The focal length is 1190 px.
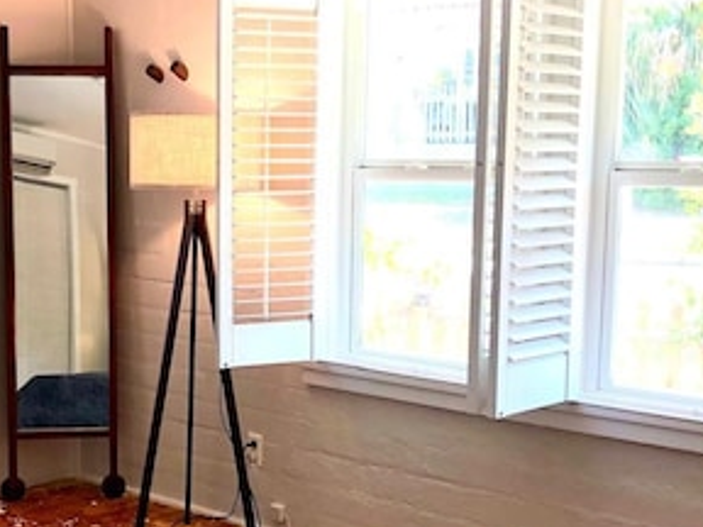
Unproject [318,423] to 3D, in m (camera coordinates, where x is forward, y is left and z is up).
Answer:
(4.36, 0.12, -0.59)

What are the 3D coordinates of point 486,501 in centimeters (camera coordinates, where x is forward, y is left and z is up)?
(391, -44, -78)

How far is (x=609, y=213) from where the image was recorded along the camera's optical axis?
144 inches

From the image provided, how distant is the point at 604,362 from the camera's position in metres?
3.72

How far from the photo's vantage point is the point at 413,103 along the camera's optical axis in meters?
4.16

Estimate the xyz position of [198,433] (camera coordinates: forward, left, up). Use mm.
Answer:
(4761, 615, -685)

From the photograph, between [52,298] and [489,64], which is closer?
[489,64]

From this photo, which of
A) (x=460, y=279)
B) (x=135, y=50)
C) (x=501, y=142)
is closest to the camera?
(x=501, y=142)

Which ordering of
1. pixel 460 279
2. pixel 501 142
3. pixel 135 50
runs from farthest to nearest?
1. pixel 135 50
2. pixel 460 279
3. pixel 501 142

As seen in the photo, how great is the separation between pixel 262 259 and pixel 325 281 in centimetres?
33

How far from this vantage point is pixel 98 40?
508 centimetres

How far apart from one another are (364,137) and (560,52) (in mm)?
938

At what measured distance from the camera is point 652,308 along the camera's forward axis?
11.9 ft

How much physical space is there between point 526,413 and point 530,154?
2.68ft

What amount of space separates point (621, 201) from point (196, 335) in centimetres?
183

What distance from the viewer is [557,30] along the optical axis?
3502 mm

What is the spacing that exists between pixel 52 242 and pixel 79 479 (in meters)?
1.10

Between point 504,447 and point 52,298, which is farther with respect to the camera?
point 52,298

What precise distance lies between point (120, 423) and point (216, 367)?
28.4 inches

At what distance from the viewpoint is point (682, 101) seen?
11.7 ft

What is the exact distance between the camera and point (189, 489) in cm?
458

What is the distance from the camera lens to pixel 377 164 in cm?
423
